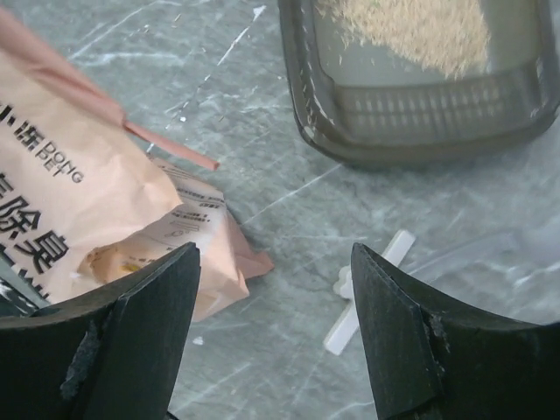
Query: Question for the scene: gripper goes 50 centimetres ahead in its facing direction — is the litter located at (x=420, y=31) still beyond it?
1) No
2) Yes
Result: 1)
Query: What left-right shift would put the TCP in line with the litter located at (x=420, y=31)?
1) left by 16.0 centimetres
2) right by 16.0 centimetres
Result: 2)
